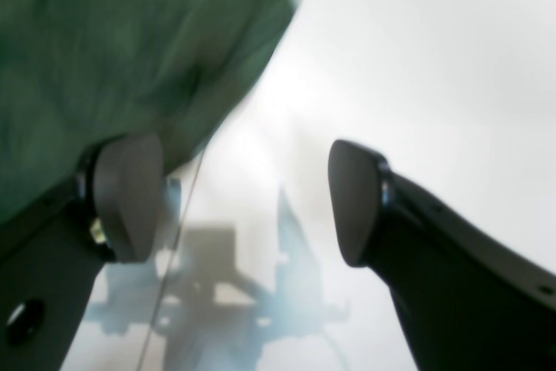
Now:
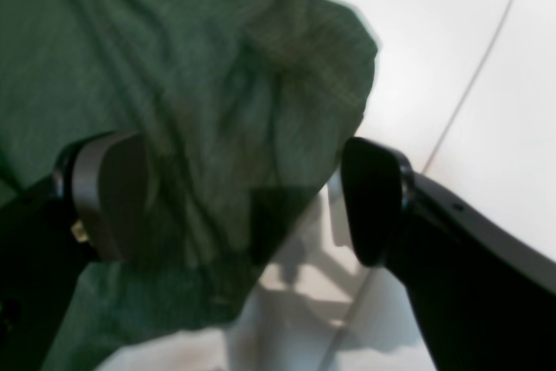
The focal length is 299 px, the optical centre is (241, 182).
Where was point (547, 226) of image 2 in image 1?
[293, 143]
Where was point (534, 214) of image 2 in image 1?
[285, 137]
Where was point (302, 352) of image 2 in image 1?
[150, 271]
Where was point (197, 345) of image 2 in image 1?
hidden
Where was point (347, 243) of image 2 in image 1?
[172, 176]
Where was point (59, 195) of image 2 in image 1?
on the gripper
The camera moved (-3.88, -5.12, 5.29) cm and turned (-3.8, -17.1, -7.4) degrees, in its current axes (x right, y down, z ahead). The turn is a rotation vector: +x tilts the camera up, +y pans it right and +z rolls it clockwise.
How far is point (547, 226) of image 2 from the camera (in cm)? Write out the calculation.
In image 1: (293, 143)
Lens distortion: small
Without the rotation = (293, 143) rotated by (3.8, 17.1, 7.4) degrees = (401, 131)
Shift in x = 401 - 547 = -146 px
Pixels from centre = 401 - 241 = 160 px
Depth = (focal length * move right - pixels from centre * move ahead) / shift = (299 * (-3.88) - 160 * 5.29) / (-146) = (-1160.12 - 846.4) / (-146) = -2006.52 / (-146) = 13.7 cm
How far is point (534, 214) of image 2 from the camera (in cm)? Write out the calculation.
In image 1: (285, 137)
Lens distortion: small
Without the rotation = (285, 137) rotated by (3.8, 17.1, 7.4) degrees = (392, 124)
Shift in x = 392 - 534 = -142 px
Pixels from centre = 392 - 241 = 151 px
Depth = (focal length * move right - pixels from centre * move ahead) / shift = (299 * (-3.88) - 151 * 5.29) / (-142) = (-1160.12 - 798.79) / (-142) = -1958.91 / (-142) = 13.8 cm
